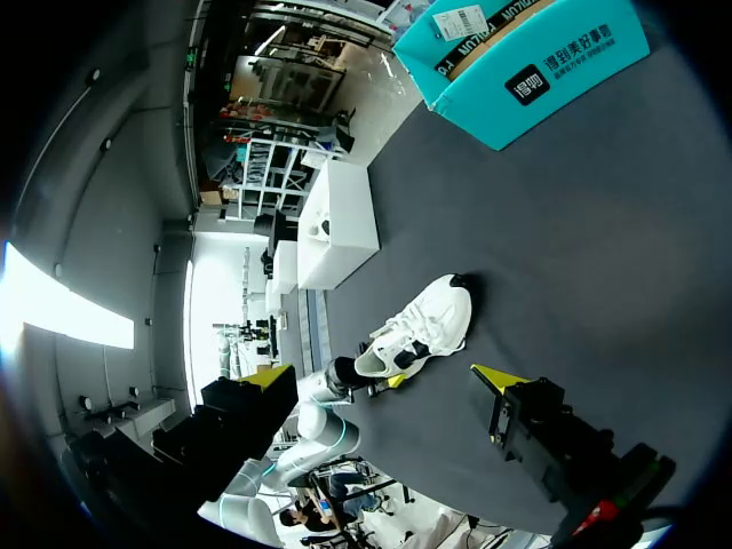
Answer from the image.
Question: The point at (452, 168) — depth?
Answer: Somewhere near 41.8 cm.

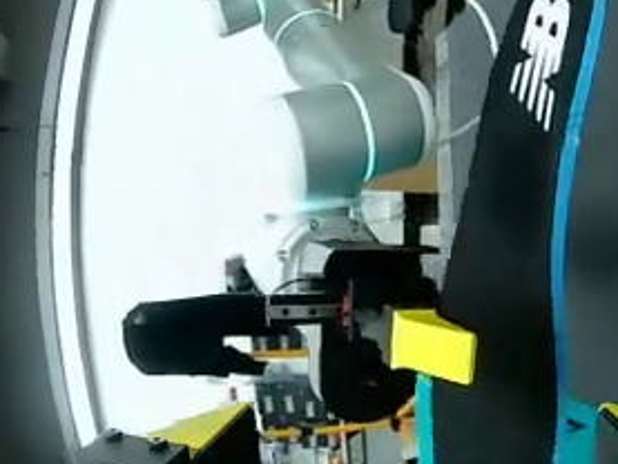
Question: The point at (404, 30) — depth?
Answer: Somewhere near 231.3 cm.

